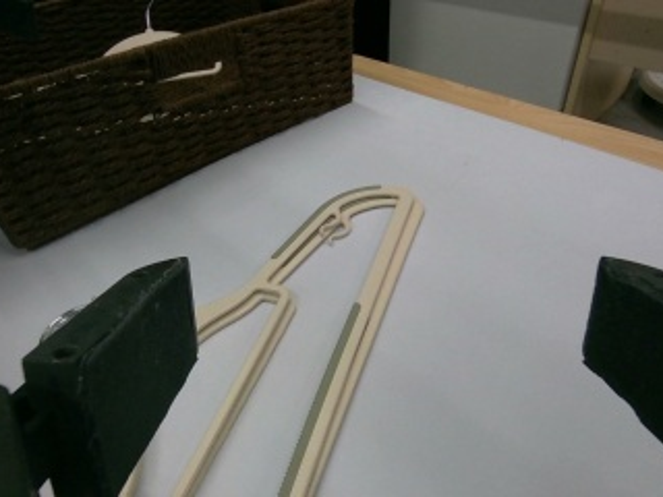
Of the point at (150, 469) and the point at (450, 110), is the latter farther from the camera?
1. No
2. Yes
2

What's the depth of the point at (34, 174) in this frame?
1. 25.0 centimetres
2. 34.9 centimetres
2

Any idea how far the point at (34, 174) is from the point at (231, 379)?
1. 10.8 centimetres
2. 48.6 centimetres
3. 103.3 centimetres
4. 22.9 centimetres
4

